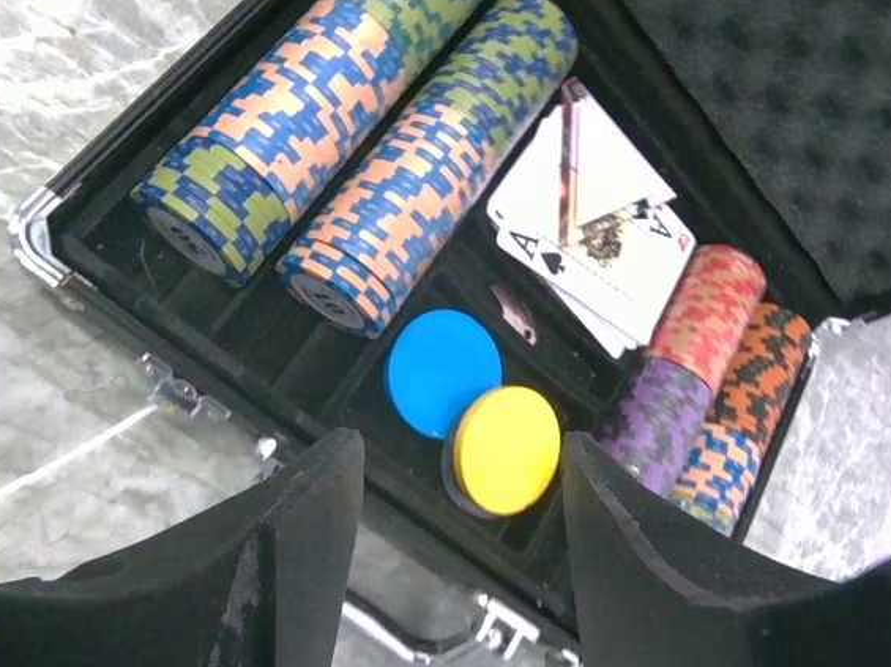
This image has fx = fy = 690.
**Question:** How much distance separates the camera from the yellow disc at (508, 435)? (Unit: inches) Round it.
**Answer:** 10 in

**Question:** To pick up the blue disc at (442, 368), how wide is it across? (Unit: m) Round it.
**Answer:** 0.05 m

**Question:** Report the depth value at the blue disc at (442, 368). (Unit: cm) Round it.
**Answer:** 26 cm

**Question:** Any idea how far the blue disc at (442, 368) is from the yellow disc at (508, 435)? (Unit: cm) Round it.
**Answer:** 4 cm

